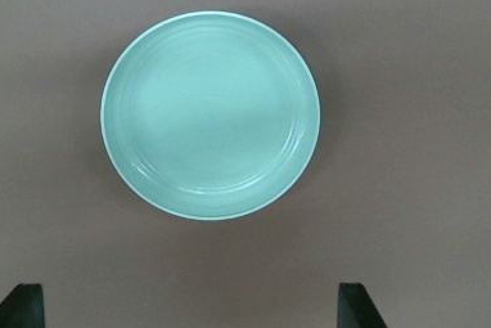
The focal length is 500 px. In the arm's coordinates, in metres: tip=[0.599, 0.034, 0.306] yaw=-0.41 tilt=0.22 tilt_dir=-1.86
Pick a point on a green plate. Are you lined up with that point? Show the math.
Green plate: at (210, 113)
Where the gripper would land: (202, 72)
Offset right in the image ≈ 0.006 m
Offset up in the image ≈ -0.039 m
Image right, in the arm's axes = (cos(yaw), sin(yaw)) = (cos(-0.41), sin(-0.41)) = (0.917, -0.399)
Image up, in the arm's axes = (-sin(yaw), cos(yaw)) = (0.399, 0.917)
Move = offset right × image right + offset up × image up = 0.006 × (0.917, -0.399) + (-0.039) × (0.399, 0.917) = (-0.010, -0.038) m
Goal = tip + move = (0.599, 0.034) + (-0.010, -0.038) = (0.589, -0.004) m
Distance to move = √((-0.010)² + (-0.038)²) = 0.039 m
Lined up (within 0.02 m)? 0.039 ≥ 0.02, so no
